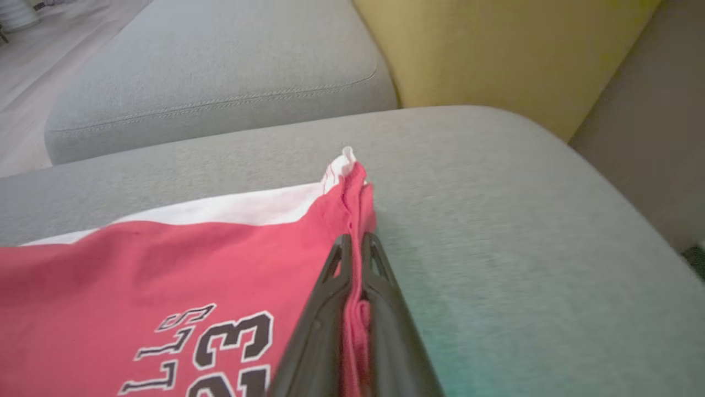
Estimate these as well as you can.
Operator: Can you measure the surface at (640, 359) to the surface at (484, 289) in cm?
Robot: 8.2
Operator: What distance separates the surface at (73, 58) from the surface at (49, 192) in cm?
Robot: 197.1
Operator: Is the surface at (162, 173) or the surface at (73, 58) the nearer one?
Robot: surface at (162, 173)
